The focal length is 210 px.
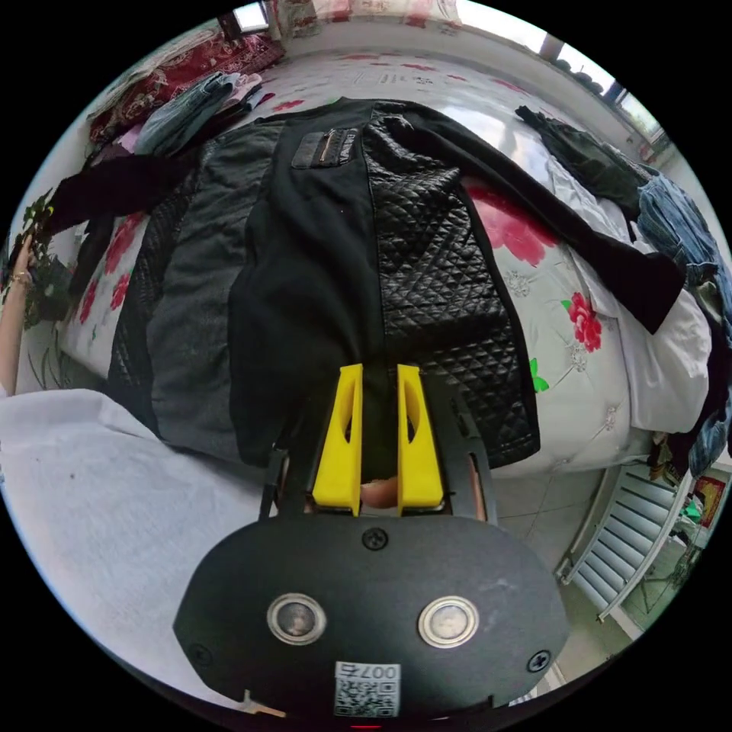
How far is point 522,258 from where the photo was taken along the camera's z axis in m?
0.24

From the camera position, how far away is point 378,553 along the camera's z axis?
0.04 meters

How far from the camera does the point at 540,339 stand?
0.23m

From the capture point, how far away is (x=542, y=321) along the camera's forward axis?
9.25 inches

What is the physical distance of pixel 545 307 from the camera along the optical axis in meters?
0.24

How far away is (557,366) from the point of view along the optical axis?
0.23 meters

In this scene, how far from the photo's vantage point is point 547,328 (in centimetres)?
23.4

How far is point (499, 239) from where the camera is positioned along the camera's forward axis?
0.806ft
